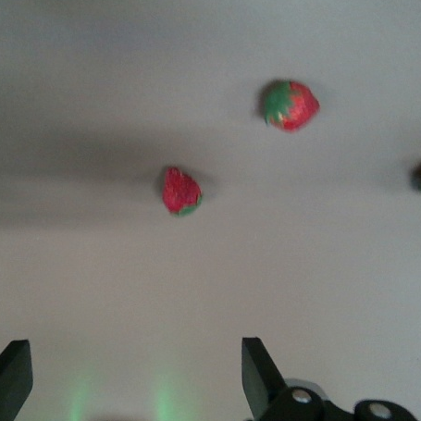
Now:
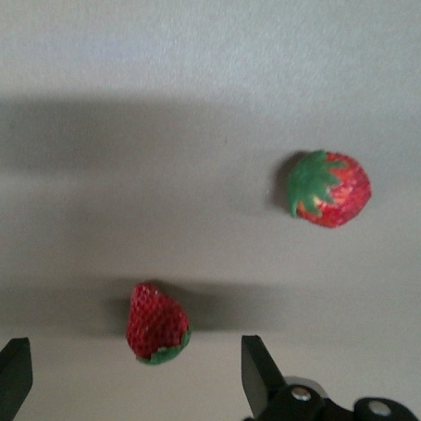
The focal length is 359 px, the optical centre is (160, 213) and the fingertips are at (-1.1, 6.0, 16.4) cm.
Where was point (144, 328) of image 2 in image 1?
[174, 195]
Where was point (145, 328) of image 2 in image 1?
[175, 195]
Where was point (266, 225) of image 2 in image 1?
[251, 130]
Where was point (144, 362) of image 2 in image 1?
[175, 215]
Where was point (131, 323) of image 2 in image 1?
[166, 191]
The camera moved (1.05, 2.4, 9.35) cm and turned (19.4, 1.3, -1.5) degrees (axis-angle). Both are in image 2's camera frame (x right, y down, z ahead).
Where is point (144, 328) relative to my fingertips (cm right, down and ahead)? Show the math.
Same point in image 1: (174, 195)
Lens distortion: small
Without the rotation = (174, 195) rotated by (-19.4, -1.3, 1.5) degrees = (165, 320)
Disparity in x = 165 - 144 = 21 px
Pixels from centre = 165 - 160 = 5 px
Depth = (focal length * move right - pixels from centre * move ahead) / disparity = (359 * 1.05 - 5 * 9.35) / 21 = (376.95 - 46.75) / 21 = 330.2 / 21 = 15.7 cm
Right of the camera = (x - centre x) * depth / focal length = (144 - 160) * 15.7 / 359 = -0.7 cm
Down from the camera = (y - centre y) * depth / focal length = (328 - 213) * 15.7 / 359 = 5.0 cm
Offset = (right, down, depth) - fingertips = (-0.7, 5.0, 15.7) - (-1.1, 6.0, 16.4) = (0.4, -1.0, -0.7) cm
Between the fingers? yes
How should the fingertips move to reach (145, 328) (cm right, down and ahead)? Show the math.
Same point in image 1: (175, 195)
Lens distortion: small
Without the rotation = (175, 195) rotated by (-19.4, -1.3, 1.5) degrees = (166, 320)
Disparity in x = 166 - 145 = 21 px
Pixels from centre = 166 - 160 = 6 px
Depth = (focal length * move right - pixels from centre * move ahead) / disparity = (359 * 1.05 - 6 * 9.35) / 21 = (376.95 - 56.1) / 21 = 320.85 / 21 = 15.3 cm
Right of the camera = (x - centre x) * depth / focal length = (145 - 160) * 15.3 / 359 = -0.6 cm
Down from the camera = (y - centre y) * depth / focal length = (328 - 213) * 15.3 / 359 = 4.9 cm
Offset = (right, down, depth) - fingertips = (-0.6, 4.9, 15.3) - (-1.1, 6.0, 16.4) = (0.5, -1.1, -1.1) cm
Between the fingers? maybe
